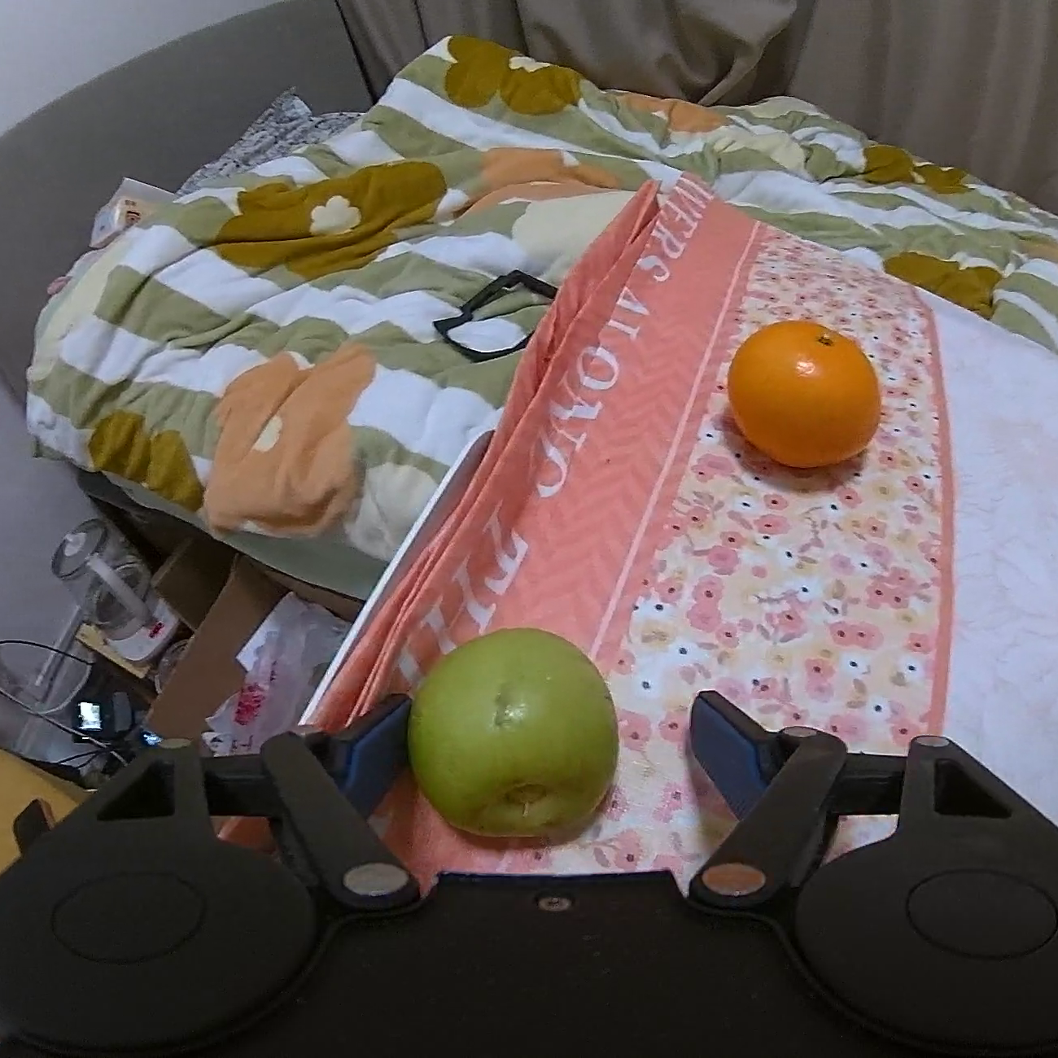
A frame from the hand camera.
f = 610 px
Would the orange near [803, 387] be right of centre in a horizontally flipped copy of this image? no
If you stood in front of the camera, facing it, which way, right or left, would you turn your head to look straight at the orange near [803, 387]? left
